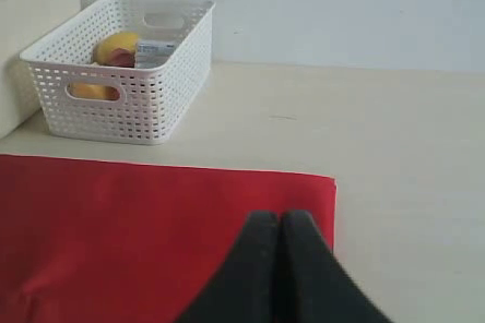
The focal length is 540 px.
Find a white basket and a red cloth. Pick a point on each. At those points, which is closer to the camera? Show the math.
White basket: pixel (157, 95), depth ≈ 51.8 cm
Red cloth: pixel (62, 261), depth ≈ 39.8 cm
Depths: 39.8 < 51.8
Answer: red cloth
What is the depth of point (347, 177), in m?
0.502
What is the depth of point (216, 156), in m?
0.530
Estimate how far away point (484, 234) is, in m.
0.438
